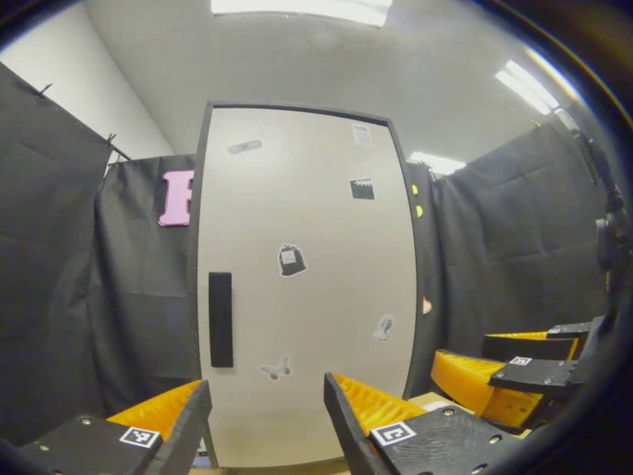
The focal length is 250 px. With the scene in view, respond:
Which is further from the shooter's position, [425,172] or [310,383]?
[425,172]

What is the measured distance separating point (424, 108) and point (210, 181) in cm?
255.7

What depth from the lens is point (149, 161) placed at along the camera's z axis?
1.051 meters

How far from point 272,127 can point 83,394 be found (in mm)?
1267

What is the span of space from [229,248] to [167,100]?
106.64 inches

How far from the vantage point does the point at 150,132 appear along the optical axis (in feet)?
6.690

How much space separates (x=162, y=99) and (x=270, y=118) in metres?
2.516

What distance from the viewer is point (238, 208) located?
356mm

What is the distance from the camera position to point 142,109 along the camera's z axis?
71.80 inches

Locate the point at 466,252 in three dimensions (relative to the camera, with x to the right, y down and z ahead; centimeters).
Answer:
(70.1, 6.1, 97.5)

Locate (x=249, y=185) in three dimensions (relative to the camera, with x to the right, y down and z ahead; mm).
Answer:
(-104, -95, 373)

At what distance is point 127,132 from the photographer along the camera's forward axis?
158.6 cm

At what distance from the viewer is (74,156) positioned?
2.145ft

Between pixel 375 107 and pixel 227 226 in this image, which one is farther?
pixel 375 107

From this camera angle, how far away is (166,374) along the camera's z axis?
2.325 feet

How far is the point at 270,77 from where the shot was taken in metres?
1.803

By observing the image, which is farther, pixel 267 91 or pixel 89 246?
pixel 267 91
